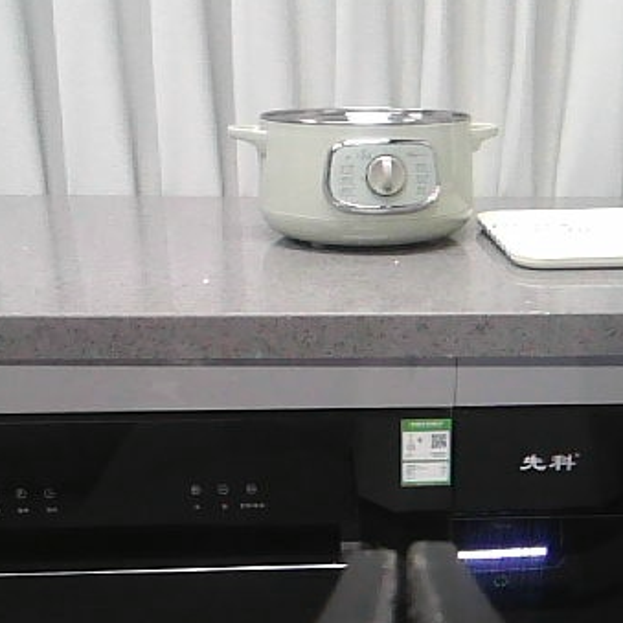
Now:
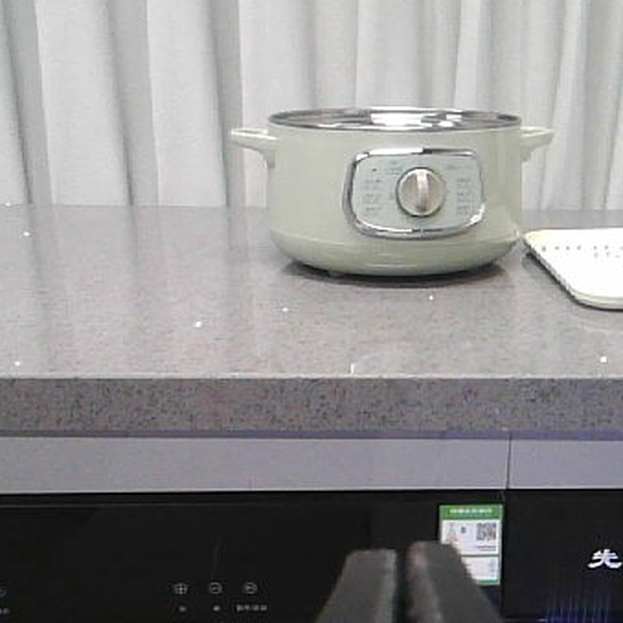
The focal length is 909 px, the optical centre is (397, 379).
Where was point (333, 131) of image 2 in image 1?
[314, 126]
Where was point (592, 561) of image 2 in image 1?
[523, 465]
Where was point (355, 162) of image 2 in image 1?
[332, 151]
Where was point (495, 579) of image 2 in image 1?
[446, 480]
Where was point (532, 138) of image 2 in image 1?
[480, 132]
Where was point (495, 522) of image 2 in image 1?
[445, 433]
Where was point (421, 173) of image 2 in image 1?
[387, 159]
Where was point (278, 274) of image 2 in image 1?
[269, 247]
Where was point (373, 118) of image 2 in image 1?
[348, 116]
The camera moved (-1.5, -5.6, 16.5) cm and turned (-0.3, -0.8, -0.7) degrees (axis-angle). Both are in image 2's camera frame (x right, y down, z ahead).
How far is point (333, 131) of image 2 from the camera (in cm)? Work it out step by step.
Same point in image 1: (314, 126)
Lens distortion: small
Corrected for the turn = (314, 126) rotated by (0.3, 0.8, 0.7) degrees = (330, 120)
Shift in y = 120 − 131 = -11 px
Pixels from centre = 120 − 379 = -259 px
Depth = (focal length × move down − pixels from centre × move ahead) / shift = (909 × (-5.6) − (-259) × 16.5) / (-11) = (-5090.4 − (-4273.5)) / (-11) = -816.9 / (-11) = 74.3 cm
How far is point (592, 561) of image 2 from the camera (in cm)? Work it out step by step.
Same point in image 1: (523, 465)
Lens distortion: small
Corrected for the turn = (523, 465) rotated by (0.3, 0.8, 0.7) degrees = (535, 462)
Shift in y = 462 − 561 = -99 px
Pixels from centre = 462 − 379 = 83 px
Depth = (focal length × move down − pixels from centre × move ahead) / shift = (909 × (-5.6) − 83 × 16.5) / (-99) = (-5090.4 − 1369.5) / (-99) = -6459.9 / (-99) = 65.3 cm
